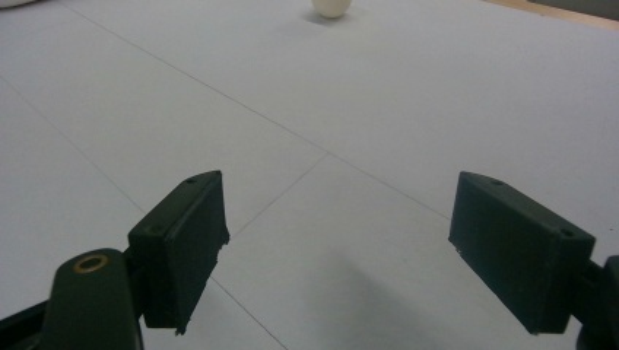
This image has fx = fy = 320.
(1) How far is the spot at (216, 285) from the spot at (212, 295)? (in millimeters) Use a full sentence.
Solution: In the real scene, the spot at (216, 285) and the spot at (212, 295) are separated by 4 mm, point to point.
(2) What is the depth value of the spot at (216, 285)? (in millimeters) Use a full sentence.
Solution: Looking through the camera, the spot at (216, 285) is about 132 mm away.
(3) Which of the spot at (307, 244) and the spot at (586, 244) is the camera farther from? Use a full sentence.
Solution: Of the spot at (307, 244) and the spot at (586, 244), the camera is farther from the spot at (307, 244).
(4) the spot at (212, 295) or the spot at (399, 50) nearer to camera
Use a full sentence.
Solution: Between the spot at (212, 295) and the spot at (399, 50), the lens is nearest to the spot at (212, 295).
